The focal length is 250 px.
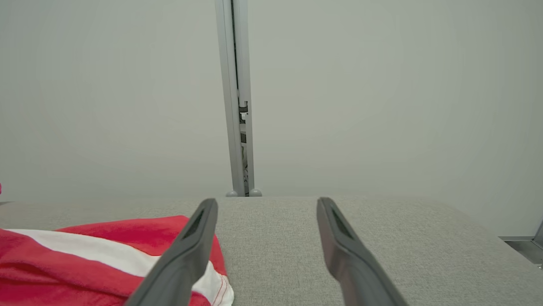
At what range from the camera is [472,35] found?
0.582m

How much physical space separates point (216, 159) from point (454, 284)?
0.566 metres

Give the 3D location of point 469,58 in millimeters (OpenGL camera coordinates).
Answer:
(472, 225, -599)

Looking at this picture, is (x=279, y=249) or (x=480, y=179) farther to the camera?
(x=480, y=179)

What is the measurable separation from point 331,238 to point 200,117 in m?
0.612

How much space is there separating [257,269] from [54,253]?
185 millimetres

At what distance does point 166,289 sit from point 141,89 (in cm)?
66.6

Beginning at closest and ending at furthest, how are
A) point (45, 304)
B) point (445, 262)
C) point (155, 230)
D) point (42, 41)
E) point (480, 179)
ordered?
point (45, 304)
point (155, 230)
point (445, 262)
point (42, 41)
point (480, 179)

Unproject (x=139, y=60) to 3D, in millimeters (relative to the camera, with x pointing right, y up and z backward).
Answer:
(-322, 225, -599)

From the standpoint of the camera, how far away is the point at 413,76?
617 mm

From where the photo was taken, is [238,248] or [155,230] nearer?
[155,230]

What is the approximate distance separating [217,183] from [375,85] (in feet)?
1.611

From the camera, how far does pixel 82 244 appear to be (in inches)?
8.06

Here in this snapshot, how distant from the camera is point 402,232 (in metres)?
0.341

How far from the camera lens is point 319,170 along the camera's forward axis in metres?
0.701

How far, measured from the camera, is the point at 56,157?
2.199ft

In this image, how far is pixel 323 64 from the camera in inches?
24.07

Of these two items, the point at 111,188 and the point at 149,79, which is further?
the point at 111,188

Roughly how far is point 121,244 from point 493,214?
3.189 feet

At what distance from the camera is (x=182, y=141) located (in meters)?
0.666

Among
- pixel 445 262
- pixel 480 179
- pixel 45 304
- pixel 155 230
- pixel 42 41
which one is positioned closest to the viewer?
pixel 45 304

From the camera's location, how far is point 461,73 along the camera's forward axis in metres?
0.611

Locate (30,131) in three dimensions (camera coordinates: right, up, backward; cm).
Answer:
(-66.8, 5.9, -64.5)
